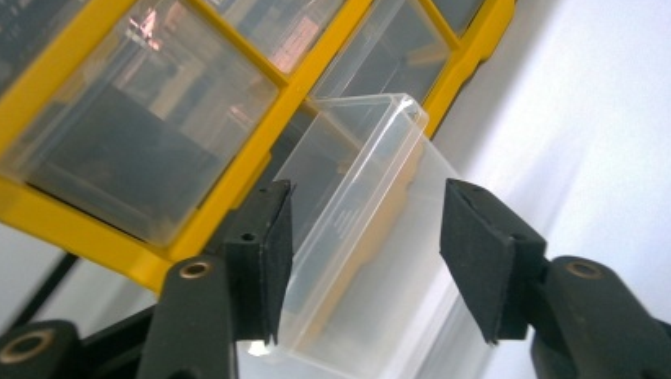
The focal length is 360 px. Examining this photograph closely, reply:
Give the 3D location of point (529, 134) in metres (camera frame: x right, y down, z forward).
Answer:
(0.122, -0.034, 0.223)

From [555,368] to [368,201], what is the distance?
0.085 m

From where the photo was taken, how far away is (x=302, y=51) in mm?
220

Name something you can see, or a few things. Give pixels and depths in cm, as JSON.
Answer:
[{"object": "drawer", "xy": [369, 188], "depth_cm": 14.0}]

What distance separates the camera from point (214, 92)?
0.197m

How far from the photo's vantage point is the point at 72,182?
0.167 m

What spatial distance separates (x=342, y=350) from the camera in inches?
9.10

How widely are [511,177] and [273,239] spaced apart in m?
0.182

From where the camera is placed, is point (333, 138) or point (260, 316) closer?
point (260, 316)

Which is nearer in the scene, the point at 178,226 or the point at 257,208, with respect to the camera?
the point at 257,208

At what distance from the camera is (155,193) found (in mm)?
188

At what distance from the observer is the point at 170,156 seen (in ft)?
0.621

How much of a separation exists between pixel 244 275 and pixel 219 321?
0.018m

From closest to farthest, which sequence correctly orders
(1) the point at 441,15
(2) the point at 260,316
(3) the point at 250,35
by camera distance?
1. (2) the point at 260,316
2. (3) the point at 250,35
3. (1) the point at 441,15

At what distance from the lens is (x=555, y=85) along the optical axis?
230 mm

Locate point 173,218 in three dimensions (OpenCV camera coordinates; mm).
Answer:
(-89, 16, 193)

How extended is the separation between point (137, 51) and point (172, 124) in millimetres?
38

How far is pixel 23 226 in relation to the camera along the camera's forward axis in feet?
0.501
